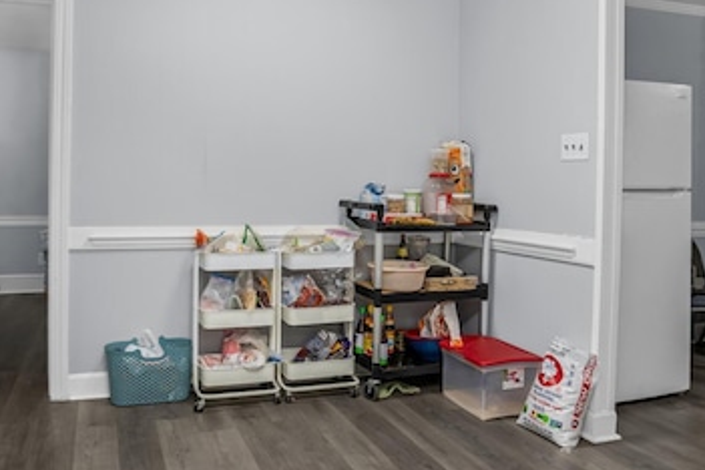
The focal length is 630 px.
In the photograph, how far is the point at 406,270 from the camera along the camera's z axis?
11.3ft

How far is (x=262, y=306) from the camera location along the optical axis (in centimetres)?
336

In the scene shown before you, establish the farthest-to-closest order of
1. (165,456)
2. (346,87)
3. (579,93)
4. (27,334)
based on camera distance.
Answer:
(27,334) → (346,87) → (579,93) → (165,456)

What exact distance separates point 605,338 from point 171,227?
7.27ft

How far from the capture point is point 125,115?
3.21m

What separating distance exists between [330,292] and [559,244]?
119cm

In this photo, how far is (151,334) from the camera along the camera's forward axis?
3308 millimetres

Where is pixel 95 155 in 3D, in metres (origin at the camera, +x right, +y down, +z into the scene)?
(-1.36, -0.42, 3.17)

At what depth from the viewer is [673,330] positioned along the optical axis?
12.1 feet

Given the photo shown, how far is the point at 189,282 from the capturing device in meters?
3.42

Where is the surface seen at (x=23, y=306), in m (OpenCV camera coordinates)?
(-2.93, 0.63, 5.36)

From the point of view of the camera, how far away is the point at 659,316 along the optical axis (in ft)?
11.9

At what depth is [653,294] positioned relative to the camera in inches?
141

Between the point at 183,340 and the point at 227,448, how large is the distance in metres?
0.83

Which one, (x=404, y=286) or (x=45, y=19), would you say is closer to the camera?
(x=404, y=286)

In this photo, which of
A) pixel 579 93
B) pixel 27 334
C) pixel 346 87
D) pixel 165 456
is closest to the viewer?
pixel 165 456

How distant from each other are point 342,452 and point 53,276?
1.70 m

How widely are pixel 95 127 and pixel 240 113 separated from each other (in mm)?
785

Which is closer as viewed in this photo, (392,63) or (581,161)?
(581,161)

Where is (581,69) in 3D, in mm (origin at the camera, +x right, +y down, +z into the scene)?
(1074, -796, 3074)

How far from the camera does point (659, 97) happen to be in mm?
3493

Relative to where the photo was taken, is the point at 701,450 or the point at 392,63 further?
the point at 392,63

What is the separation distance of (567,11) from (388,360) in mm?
2022
